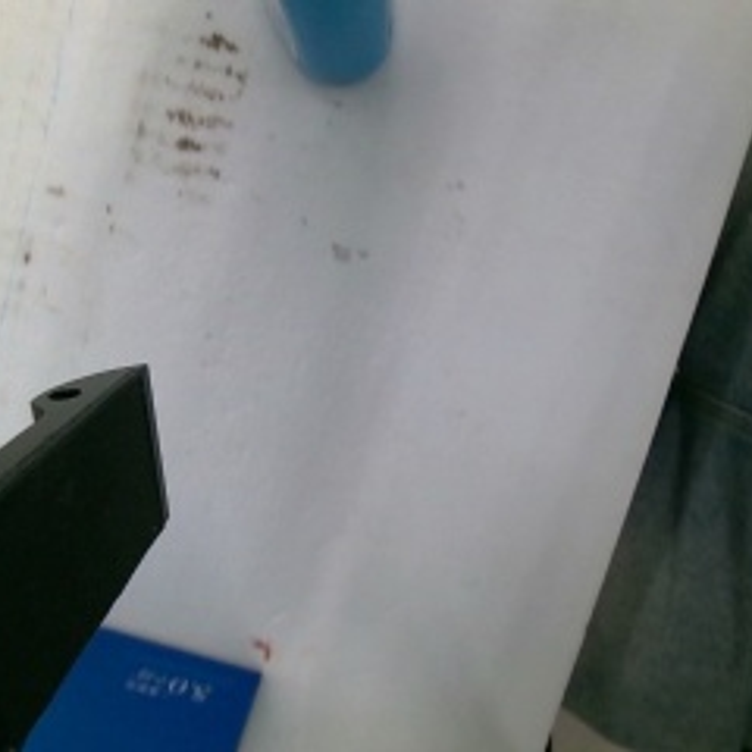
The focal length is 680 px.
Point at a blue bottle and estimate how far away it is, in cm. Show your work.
Position in the image: (336, 39)
Opposite edges: (289, 42), (390, 42)
Size in pixels = 390 − 289 = 101 px
True size ≈ 4.0 cm
Distance = focal length × true size / size in pixels = 680 × 4.0 / 101 = 26.9 cm
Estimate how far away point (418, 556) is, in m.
0.32
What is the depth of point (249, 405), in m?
0.31
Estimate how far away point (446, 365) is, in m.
0.31
